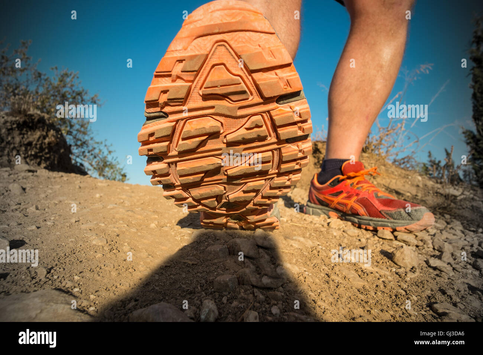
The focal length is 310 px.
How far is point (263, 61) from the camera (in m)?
0.408
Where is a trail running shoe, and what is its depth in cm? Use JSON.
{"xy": [365, 202], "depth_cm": 66.4}
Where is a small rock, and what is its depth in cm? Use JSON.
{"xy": [159, 314], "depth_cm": 35.2}
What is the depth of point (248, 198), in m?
0.492
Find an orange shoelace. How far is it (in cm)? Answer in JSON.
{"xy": [362, 178], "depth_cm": 68.9}
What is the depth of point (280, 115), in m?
0.428
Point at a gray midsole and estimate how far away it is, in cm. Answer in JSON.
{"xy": [354, 217], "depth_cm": 68.0}
